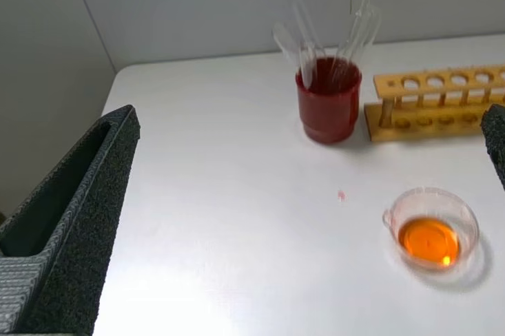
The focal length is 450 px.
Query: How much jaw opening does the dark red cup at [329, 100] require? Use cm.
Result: 7.4 cm
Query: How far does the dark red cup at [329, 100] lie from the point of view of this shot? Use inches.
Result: 20.8 in
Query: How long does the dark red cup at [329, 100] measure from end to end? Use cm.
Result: 11.1 cm
